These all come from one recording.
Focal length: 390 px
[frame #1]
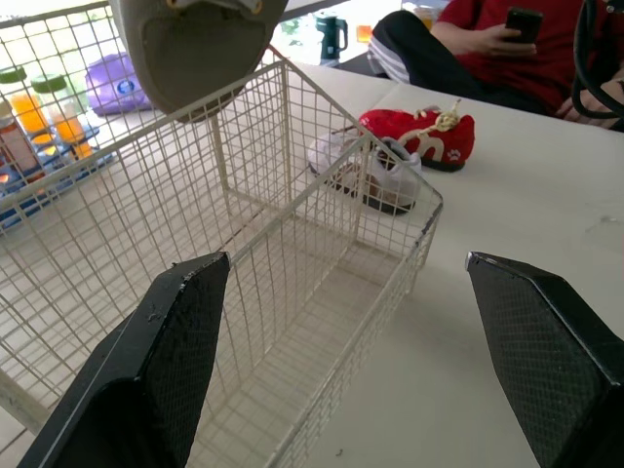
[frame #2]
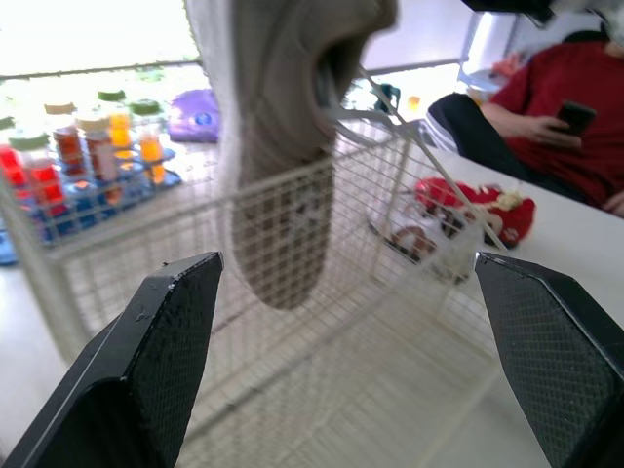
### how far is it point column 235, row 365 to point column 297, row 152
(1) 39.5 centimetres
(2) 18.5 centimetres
(2) 18.5 centimetres

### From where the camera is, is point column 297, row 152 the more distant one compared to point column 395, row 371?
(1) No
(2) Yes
(1) No

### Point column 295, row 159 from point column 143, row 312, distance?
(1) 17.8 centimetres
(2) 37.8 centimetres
(1) 17.8 centimetres

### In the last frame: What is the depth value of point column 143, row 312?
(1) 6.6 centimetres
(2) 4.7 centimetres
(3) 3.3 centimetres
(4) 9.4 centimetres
(1) 6.6 centimetres

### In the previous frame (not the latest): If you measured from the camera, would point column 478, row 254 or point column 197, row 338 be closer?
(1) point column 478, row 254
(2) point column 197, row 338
(2) point column 197, row 338

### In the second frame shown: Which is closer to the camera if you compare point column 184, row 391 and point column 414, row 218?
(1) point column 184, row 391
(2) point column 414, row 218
(1) point column 184, row 391

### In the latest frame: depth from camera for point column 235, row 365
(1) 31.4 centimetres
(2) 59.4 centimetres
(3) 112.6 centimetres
(1) 31.4 centimetres

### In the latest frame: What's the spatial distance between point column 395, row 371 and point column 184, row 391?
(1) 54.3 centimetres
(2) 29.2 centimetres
(2) 29.2 centimetres

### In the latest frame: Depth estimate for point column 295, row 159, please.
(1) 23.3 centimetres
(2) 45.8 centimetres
(1) 23.3 centimetres

